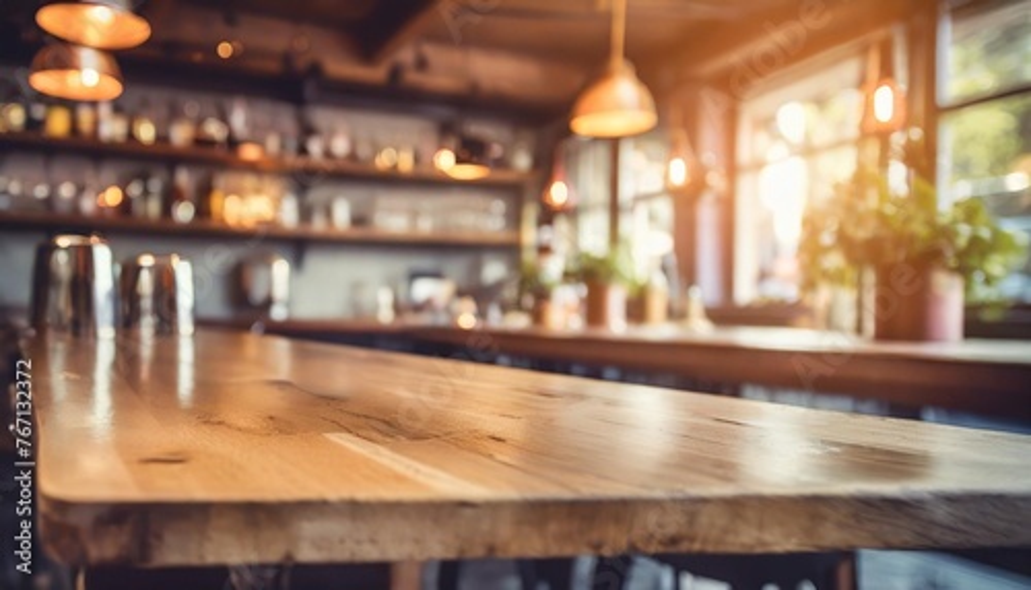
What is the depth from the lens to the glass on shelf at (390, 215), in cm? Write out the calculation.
Edges: (372, 214), (413, 214)
Real size across the line of sight ≈ 30.5 cm
Size in the image = 413 − 372 = 41 px
Focal length ≈ 830 px
Depth = focal length × real size ÷ size in the image = 830 × 30.5 ÷ 41 = 617.4 cm
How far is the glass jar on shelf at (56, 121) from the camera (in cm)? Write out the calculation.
Edges: (57, 104), (57, 138)
Real size across the line of sight ≈ 20.2 cm
Size in the image = 138 − 104 = 34 px
Depth = focal length × real size ÷ size in the image = 830 × 20.2 ÷ 34 = 493.1 cm
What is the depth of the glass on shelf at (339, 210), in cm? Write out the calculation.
Edges: (340, 196), (340, 229)
Real size across the line of sight ≈ 23.9 cm
Size in the image = 229 − 196 = 33 px
Depth = focal length × real size ÷ size in the image = 830 × 23.9 ÷ 33 = 601.1 cm
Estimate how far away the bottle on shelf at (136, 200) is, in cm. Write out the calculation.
Edges: (134, 177), (136, 218)
Real size across the line of sight ≈ 26.3 cm
Size in the image = √((136 − 134)² + (218 − 177)²) = 41 px
Depth = focal length × real size ÷ size in the image = 830 × 26.3 ÷ 41 = 532.4 cm
